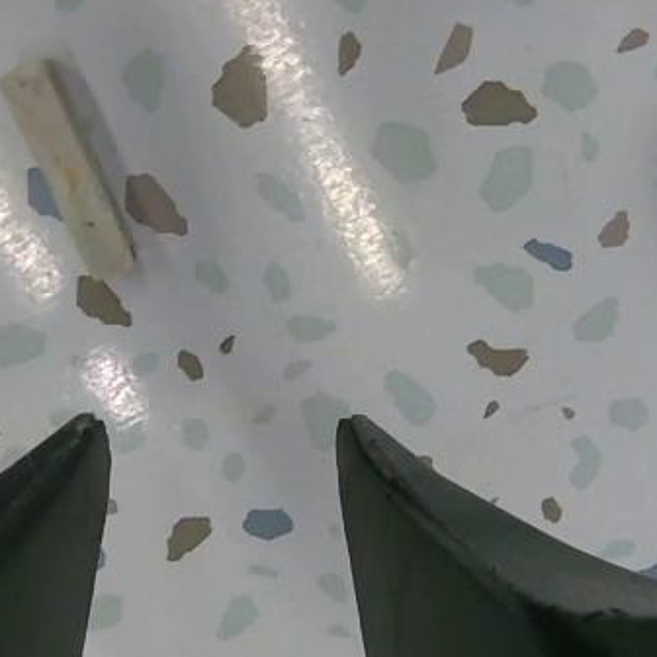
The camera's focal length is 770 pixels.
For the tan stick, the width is 0.5 inches.
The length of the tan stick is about 2.1 inches.
